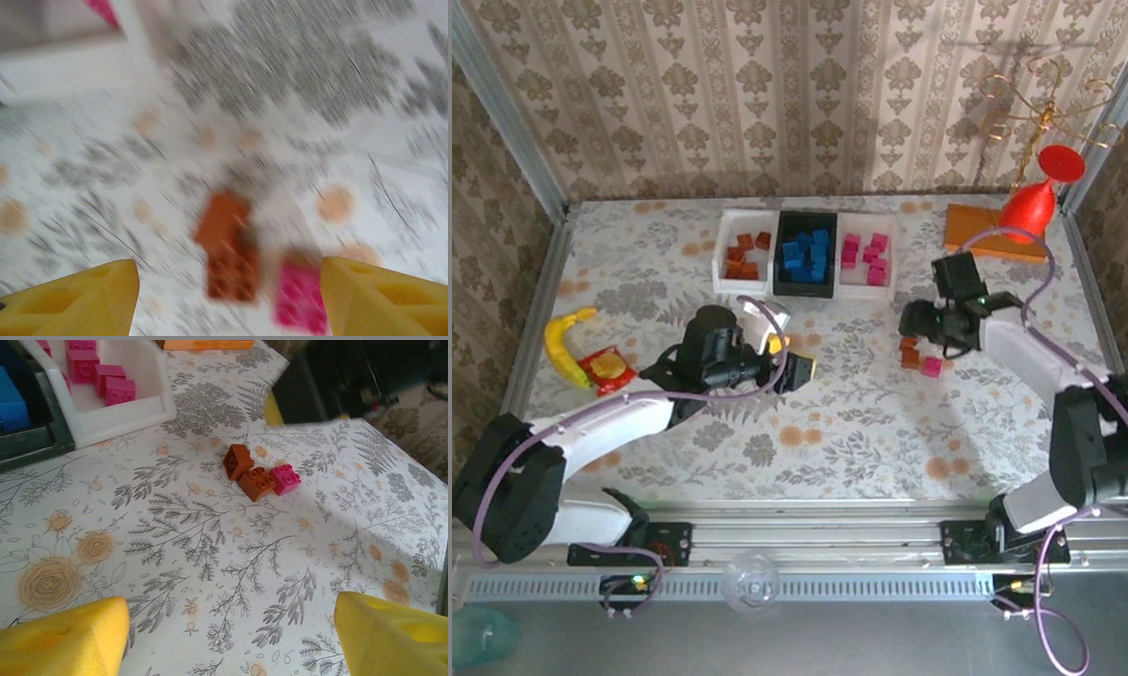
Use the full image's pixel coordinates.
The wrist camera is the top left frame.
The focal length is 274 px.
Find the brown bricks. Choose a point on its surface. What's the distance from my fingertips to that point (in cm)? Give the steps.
Where the fingertips would meet: at (229, 272), depth ≈ 9.3 cm
Brown bricks: at (225, 246), depth ≈ 15.0 cm
Forward = object depth - fingertip depth = 15.0 - 9.3 = 5.7 cm
Right of the fingertips ≈ -0.1 cm
Down from the fingertips ≈ 0.8 cm
Straight-line distance = sqrt(forward^2 + right^2 + down^2) = sqrt(5.7^2 + (-0.1)^2 + 0.8^2) = 5.8 cm
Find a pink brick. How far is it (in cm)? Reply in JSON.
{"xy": [301, 297], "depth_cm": 14.9}
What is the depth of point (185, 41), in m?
0.19
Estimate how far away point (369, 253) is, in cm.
16.2
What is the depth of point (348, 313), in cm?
7.4
